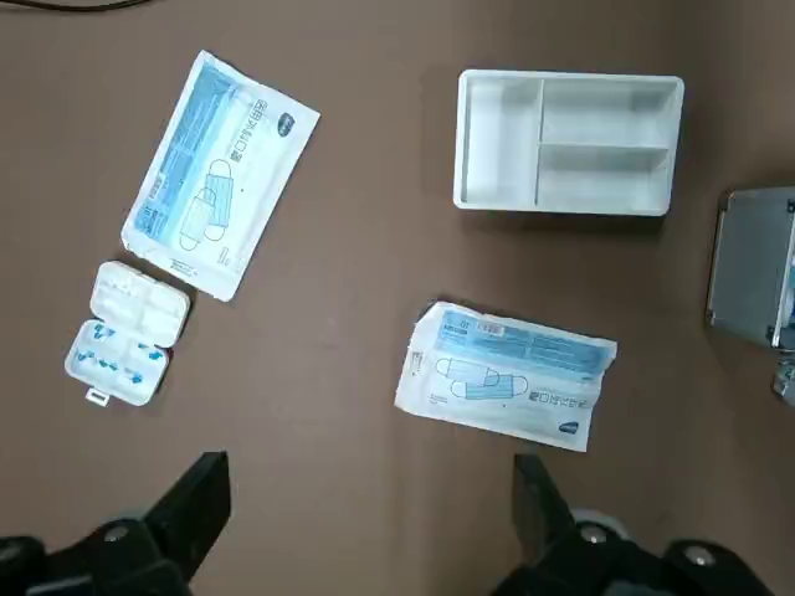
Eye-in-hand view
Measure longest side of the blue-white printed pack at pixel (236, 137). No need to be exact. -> 24 centimetres
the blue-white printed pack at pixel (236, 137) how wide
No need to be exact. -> 15 centimetres
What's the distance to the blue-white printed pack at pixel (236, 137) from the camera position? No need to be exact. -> 54 centimetres
